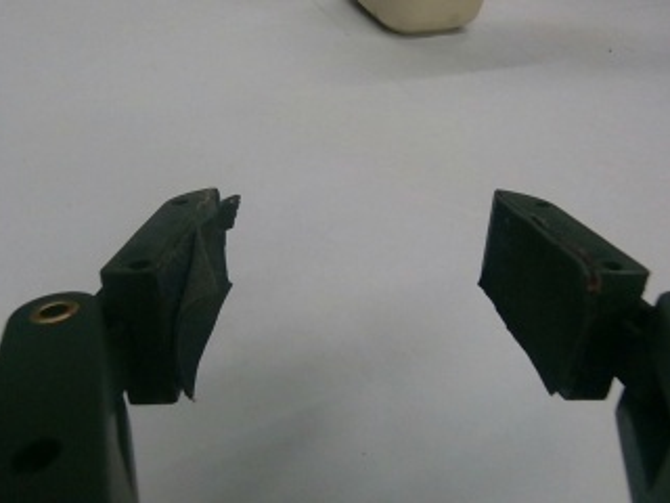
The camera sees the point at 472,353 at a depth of 156 mm.
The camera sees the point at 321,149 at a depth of 216 mm.
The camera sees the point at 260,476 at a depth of 121 mm.
